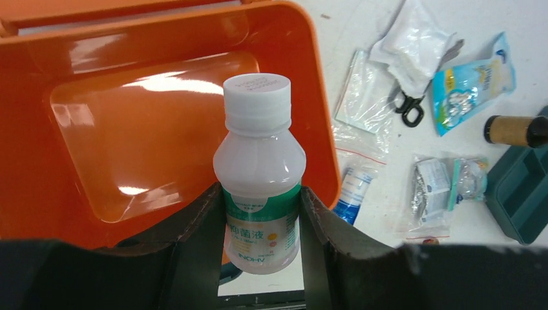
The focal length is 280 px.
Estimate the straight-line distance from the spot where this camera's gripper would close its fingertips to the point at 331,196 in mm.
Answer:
89

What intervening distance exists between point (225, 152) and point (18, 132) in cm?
17.5

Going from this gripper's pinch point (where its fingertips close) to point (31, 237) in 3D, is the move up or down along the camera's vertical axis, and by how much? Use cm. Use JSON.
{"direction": "down", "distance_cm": 3.3}

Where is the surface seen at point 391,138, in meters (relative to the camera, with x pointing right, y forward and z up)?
(0.163, 0.379, 0.027)

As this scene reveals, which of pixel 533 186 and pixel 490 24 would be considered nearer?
pixel 490 24

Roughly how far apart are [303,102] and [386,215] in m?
0.252

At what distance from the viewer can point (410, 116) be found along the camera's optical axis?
383 millimetres

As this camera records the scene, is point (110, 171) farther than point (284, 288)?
No

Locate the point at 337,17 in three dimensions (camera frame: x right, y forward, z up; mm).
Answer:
(77, 327, 167)

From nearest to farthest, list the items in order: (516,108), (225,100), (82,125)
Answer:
(225,100) → (82,125) → (516,108)

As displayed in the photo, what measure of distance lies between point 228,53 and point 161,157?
0.425ft

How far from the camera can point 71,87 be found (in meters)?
0.254

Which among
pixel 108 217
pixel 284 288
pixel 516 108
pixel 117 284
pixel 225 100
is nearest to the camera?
pixel 117 284

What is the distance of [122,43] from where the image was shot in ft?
0.608

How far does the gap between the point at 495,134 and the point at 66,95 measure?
553 millimetres

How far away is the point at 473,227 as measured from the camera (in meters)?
0.463

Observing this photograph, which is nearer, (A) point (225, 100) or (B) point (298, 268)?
(A) point (225, 100)

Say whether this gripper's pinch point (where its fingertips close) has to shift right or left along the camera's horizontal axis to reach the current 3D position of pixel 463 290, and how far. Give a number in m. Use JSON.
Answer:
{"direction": "right", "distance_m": 0.026}

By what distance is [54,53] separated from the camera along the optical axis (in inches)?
6.74

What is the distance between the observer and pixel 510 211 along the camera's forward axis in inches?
18.31

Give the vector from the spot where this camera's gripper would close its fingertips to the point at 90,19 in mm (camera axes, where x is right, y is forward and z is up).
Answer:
(-97, 5, 95)

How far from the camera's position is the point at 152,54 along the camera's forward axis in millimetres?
235

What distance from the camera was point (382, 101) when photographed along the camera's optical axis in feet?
1.167

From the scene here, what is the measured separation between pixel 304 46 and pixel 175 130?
16.1 cm

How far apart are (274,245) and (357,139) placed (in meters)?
0.255

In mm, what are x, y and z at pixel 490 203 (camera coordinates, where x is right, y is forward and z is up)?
(355, 450, -73)

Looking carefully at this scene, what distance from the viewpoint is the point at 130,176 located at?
28.4cm
